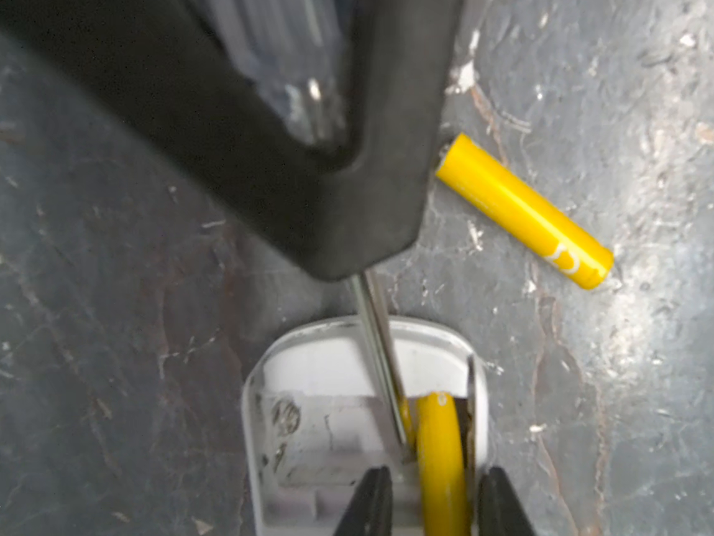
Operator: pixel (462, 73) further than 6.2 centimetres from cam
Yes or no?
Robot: Yes.
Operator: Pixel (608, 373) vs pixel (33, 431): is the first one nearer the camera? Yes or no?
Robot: Yes.
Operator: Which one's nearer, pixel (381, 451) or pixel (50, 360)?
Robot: Pixel (381, 451) is closer.
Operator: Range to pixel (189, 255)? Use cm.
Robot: Its depth is about 11.3 centimetres.
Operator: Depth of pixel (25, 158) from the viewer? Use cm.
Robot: About 11.5 centimetres from the camera.
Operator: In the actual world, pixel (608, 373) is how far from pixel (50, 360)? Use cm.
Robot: approx 14.7 centimetres
